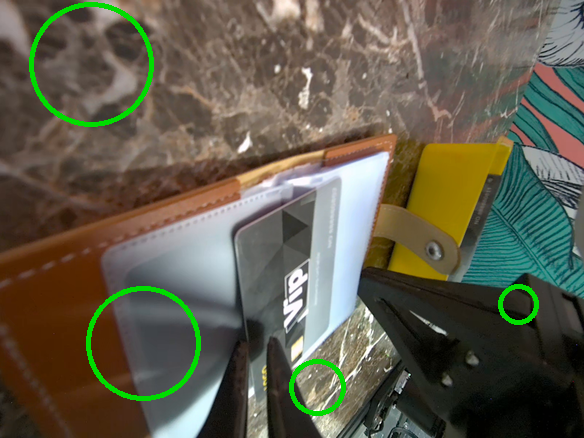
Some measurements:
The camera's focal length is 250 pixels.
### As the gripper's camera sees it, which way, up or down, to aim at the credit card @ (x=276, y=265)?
up

